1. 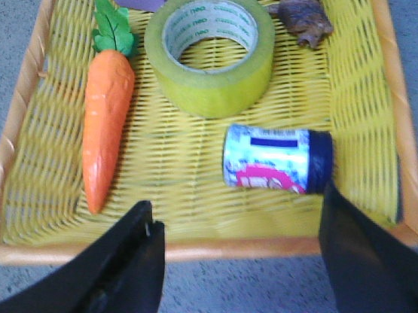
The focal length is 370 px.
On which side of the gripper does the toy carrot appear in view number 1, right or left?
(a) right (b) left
(b)
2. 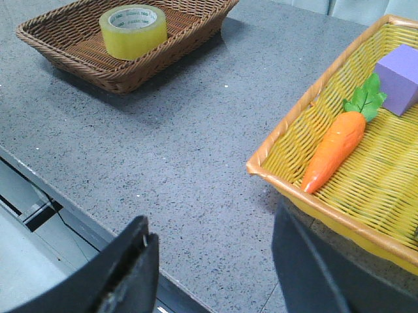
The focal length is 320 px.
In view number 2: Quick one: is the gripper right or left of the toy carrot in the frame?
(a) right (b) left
(b)
